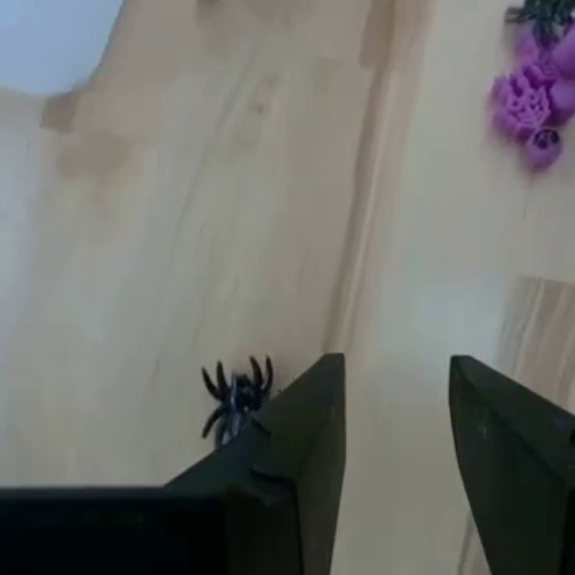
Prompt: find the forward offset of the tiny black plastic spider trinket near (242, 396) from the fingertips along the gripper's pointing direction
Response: Around 5.4cm.

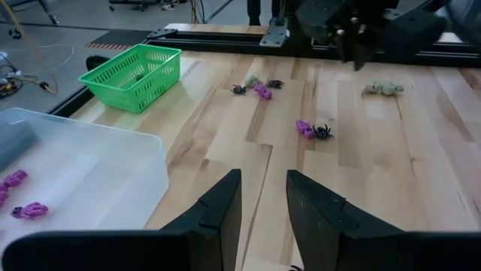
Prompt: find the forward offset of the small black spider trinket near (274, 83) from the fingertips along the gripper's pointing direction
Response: Around 36.3cm.

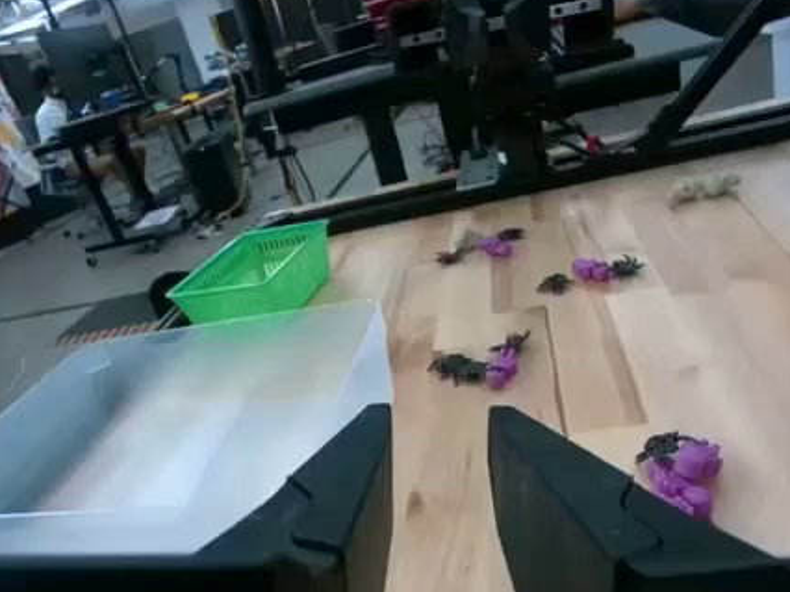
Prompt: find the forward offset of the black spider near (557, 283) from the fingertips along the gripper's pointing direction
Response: Around 38.0cm.

